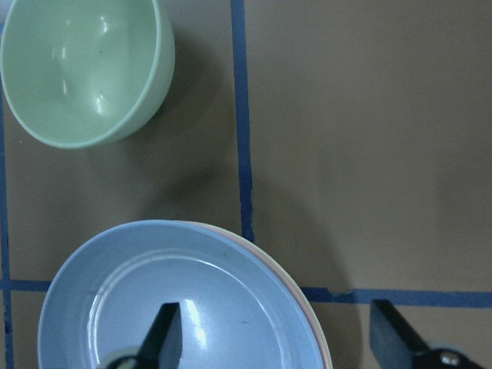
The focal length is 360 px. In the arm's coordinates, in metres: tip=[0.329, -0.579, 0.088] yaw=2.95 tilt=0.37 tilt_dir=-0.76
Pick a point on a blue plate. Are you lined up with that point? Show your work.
Blue plate: pixel (247, 317)
Going straight down, the gripper lands at: (297, 287)
Error right in the image ≈ -0.042 m
Error up in the image ≈ -0.027 m
Image right, in the arm's axes = (cos(yaw), sin(yaw)) = (cos(2.95), sin(2.95)) = (-0.982, 0.190)
Image up, in the arm's axes = (-sin(yaw), cos(yaw)) = (-0.190, -0.982)
Move = error right · image right + error up · image up = -0.042 · (-0.982, 0.190) + (-0.027) · (-0.190, -0.982) = (0.046, 0.019) m
Target = tip + move = (0.329, -0.579) + (0.046, 0.019) = (0.375, -0.560) m
Distance to move = √(0.046² + 0.019²) = 0.050 m
Lined up (within 0.02 m)? 0.050 ≥ 0.02, so no
